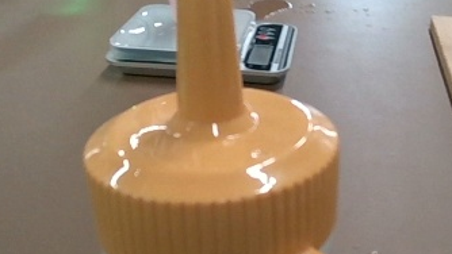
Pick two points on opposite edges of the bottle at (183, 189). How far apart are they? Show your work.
Physical span: about 4.0 cm
Edges: (91, 189), (336, 189)
Apparent span = 336 - 91 = 245 px
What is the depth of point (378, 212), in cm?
39.5
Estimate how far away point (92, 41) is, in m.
0.661
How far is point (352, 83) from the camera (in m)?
0.578
